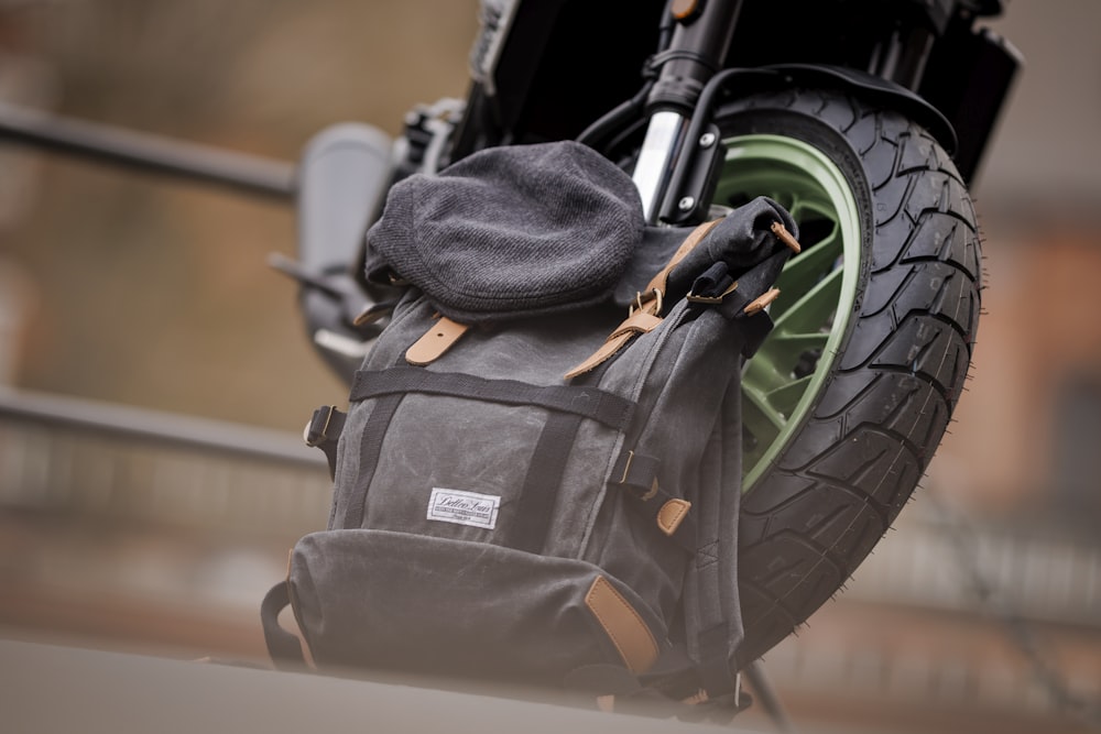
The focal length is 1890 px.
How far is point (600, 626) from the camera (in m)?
1.69
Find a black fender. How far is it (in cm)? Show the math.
Location: (857, 86)
Edges: (733, 70), (951, 123)
Size in the image = √((951 - 733)² + (123 - 70)²) = 224 px
Actual size ≈ 24.3 cm
Depth = focal length × actual size / size in the image = 1890 × 24.3 / 224 = 205.0 cm
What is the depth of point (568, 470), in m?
1.74
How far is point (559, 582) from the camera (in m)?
1.70
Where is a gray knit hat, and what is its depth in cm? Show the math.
Location: (512, 231)
Edges: (369, 249), (642, 216)
Size in the image = √((642 - 369)² + (249 - 216)²) = 275 px
Actual size ≈ 28.0 cm
Depth = focal length × actual size / size in the image = 1890 × 28.0 / 275 = 192.4 cm
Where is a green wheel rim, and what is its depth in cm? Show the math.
Location: (799, 287)
Edges: (750, 489), (803, 142)
Size in the image = √((803 - 750)² + (489 - 142)²) = 351 px
Actual size ≈ 38.8 cm
Depth = focal length × actual size / size in the image = 1890 × 38.8 / 351 = 208.9 cm
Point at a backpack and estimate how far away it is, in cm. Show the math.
Location: (543, 442)
Edges: (464, 676), (627, 178)
Size in the image = √((627 - 464)² + (676 - 178)²) = 524 px
Actual size ≈ 49.3 cm
Depth = focal length × actual size / size in the image = 1890 × 49.3 / 524 = 177.8 cm
